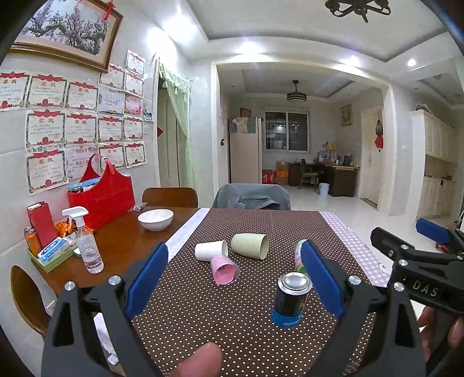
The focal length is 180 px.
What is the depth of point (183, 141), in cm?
244.1
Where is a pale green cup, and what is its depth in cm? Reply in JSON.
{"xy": [250, 245], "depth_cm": 51.6}
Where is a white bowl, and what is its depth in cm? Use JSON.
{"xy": [150, 223], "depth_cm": 69.1}
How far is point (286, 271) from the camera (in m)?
0.466
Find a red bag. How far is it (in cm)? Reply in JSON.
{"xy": [110, 198], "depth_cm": 80.6}
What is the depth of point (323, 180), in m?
4.202
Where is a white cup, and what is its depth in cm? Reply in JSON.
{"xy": [206, 250], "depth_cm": 50.1}
